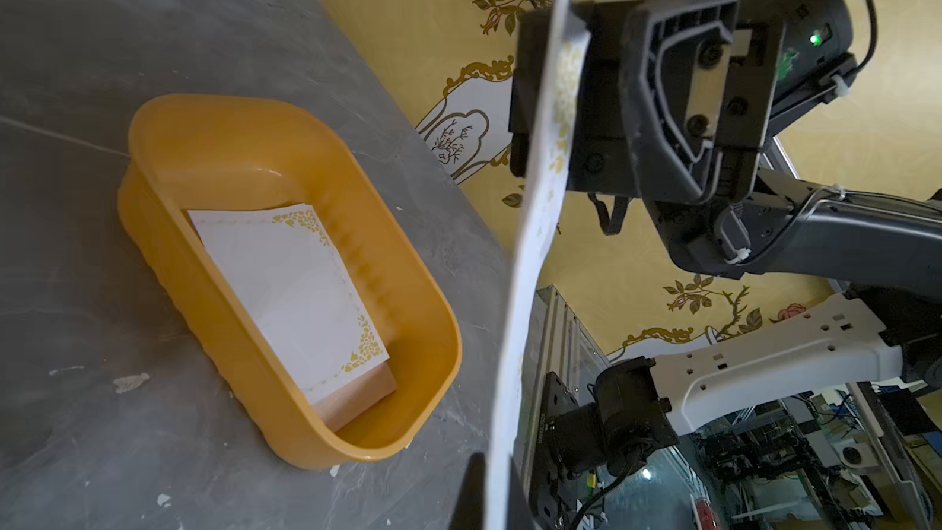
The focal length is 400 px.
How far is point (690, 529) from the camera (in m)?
0.682
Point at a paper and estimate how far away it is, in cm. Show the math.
Location: (273, 252)
Endpoints: (249, 211), (351, 382)
Span in the image = sqrt((351 - 249)**2 + (382 - 211)**2) = 199 px
Real span ~ 14.3 cm
Depth = focal length * real span / span in the image = 400 * 14.3 / 199 = 28.7 cm
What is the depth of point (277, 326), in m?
0.270
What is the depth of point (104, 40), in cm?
28.9
